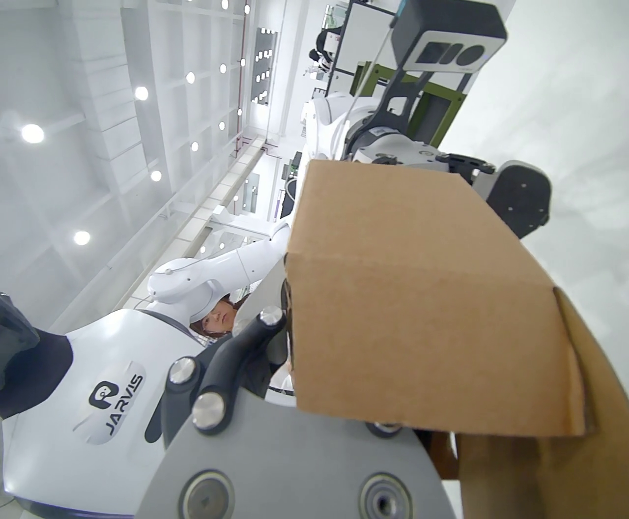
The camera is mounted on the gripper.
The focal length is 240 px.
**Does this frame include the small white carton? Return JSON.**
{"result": false}

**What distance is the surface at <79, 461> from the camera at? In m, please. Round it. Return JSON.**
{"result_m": 0.2}

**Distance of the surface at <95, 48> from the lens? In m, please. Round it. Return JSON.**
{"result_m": 3.1}

